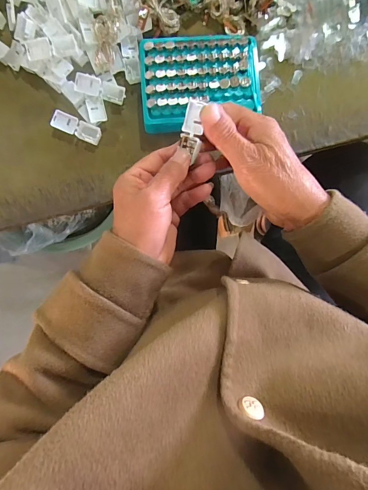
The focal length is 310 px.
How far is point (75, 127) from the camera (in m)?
0.348
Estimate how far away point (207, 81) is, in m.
0.334
